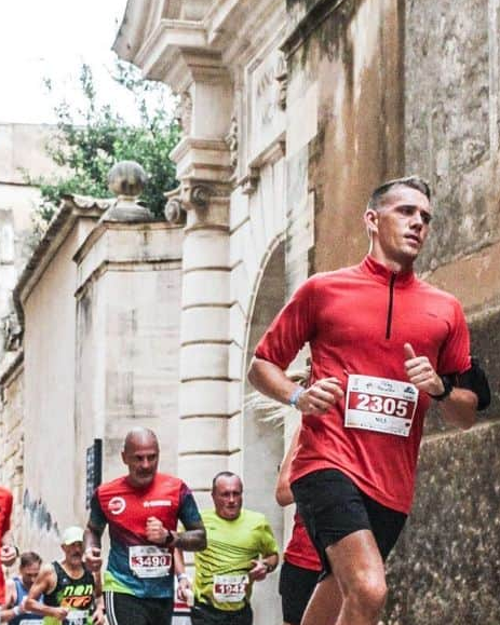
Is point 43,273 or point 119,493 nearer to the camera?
point 119,493

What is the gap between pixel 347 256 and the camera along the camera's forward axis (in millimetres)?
11532

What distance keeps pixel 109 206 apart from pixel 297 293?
16531mm

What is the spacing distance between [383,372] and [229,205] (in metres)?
12.2

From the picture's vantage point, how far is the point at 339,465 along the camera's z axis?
6.28m

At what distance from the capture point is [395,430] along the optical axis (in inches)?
251

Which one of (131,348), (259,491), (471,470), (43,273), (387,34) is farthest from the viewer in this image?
(43,273)

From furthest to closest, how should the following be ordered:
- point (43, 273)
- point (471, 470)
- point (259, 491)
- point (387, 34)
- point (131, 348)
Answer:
point (43, 273) > point (131, 348) > point (259, 491) > point (387, 34) > point (471, 470)

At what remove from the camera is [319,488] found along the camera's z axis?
6.26 m

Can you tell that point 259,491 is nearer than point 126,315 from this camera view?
Yes

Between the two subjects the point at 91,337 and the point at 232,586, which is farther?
the point at 91,337

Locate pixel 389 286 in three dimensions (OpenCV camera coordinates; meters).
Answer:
(0.45, -0.08, 6.54)

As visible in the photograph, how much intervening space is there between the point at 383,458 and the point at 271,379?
1.51 ft

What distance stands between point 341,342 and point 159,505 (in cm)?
411

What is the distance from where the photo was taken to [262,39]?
17825mm

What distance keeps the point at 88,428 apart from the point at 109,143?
34.1ft

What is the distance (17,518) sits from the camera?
29.4 meters

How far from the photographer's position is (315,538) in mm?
6291

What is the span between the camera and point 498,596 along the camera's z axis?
8845mm

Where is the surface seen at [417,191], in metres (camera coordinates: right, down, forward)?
(0.54, -0.39, 6.61)

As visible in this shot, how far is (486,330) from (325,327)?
9.30 feet

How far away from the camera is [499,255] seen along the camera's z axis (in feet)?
30.2

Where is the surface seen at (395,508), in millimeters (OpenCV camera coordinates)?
(461, 621, 6367)
